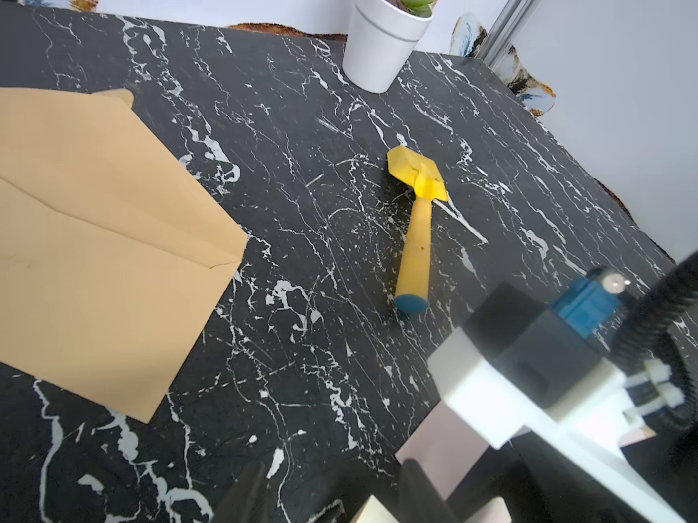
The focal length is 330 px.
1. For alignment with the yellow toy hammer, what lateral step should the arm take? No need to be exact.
About 7 centimetres to the right.
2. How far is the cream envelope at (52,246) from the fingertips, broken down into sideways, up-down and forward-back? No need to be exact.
Approximately 16 centimetres to the left, 2 centimetres up and 12 centimetres forward.
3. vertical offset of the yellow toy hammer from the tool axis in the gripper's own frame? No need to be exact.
Moving 4 centimetres up aligns it.
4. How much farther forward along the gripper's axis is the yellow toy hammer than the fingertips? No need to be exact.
27 centimetres along the approach axis.
